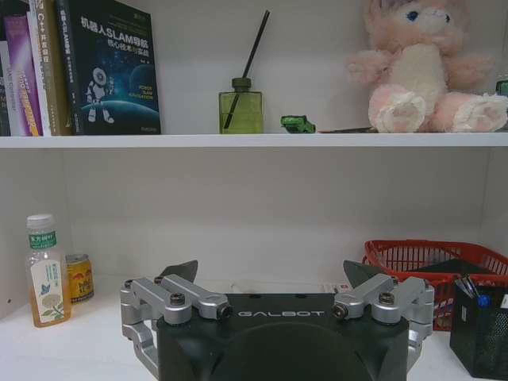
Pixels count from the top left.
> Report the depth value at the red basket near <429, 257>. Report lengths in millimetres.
682
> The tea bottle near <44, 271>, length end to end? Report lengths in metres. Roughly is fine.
0.21
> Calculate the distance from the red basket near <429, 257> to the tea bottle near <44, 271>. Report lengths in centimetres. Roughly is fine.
77
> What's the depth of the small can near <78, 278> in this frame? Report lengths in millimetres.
642
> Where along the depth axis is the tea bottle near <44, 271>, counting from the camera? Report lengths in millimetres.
552
